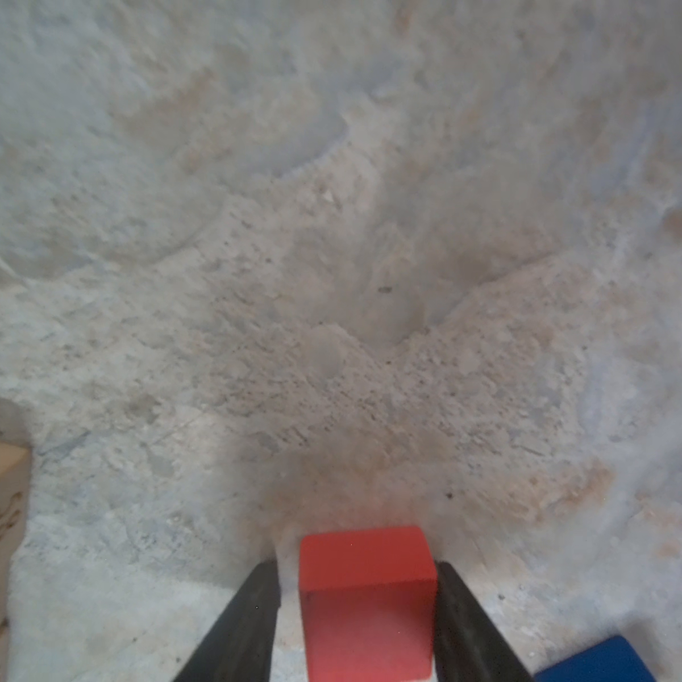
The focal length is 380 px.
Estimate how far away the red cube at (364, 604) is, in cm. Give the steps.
True size ≈ 2.8 cm
Opposite edges: (301, 604), (434, 604)
Apparent size = 434 - 301 = 133 px
Depth = focal length * true size / apparent size = 380 * 2.8 / 133 = 8.0 cm
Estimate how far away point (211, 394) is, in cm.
8.0
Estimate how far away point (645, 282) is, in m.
0.080
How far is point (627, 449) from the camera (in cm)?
9.3
